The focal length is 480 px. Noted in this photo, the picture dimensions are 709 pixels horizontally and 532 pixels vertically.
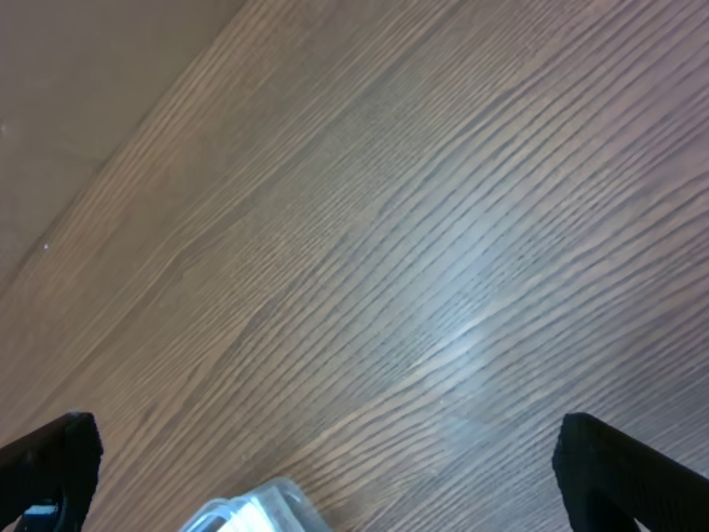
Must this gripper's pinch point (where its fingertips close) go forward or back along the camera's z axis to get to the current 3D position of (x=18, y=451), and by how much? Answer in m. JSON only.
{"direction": "back", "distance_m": 0.024}

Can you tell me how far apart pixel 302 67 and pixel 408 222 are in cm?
17.9

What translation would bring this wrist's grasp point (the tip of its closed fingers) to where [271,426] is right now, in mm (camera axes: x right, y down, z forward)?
(-67, 107, 324)

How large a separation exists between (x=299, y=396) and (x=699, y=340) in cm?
29.0

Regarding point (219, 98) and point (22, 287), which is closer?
point (219, 98)

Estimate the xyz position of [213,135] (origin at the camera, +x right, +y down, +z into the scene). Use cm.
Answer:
(-14.0, -13.0, 46.5)

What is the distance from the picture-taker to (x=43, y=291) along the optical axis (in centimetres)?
53.5

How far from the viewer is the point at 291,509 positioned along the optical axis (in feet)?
1.259

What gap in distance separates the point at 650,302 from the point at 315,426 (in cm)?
26.6

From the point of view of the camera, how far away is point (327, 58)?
0.427 m

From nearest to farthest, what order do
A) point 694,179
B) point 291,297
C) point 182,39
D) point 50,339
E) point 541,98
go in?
1. point 694,179
2. point 541,98
3. point 291,297
4. point 182,39
5. point 50,339

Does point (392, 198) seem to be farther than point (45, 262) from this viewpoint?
No

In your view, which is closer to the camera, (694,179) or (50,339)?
(694,179)

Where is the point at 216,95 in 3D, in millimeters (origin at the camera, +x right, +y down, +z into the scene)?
(-138, -170, 467)

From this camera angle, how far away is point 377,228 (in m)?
0.399

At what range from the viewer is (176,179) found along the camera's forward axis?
47.8 centimetres

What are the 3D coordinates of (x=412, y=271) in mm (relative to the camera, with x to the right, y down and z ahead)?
(46, 4, 386)

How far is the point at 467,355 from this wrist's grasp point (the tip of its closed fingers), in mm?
289

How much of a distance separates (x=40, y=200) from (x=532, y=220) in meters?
0.494

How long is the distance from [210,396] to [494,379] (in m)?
0.256

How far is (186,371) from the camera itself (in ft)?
1.494

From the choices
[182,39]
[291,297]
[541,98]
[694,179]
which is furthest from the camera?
[182,39]

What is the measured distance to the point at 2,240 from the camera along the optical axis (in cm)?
50.7

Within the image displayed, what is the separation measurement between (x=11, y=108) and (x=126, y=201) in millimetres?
137

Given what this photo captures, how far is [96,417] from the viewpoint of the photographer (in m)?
0.492

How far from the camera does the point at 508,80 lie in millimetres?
371

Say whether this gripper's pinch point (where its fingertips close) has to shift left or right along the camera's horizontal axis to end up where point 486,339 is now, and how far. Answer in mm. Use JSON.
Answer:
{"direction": "right", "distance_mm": 104}
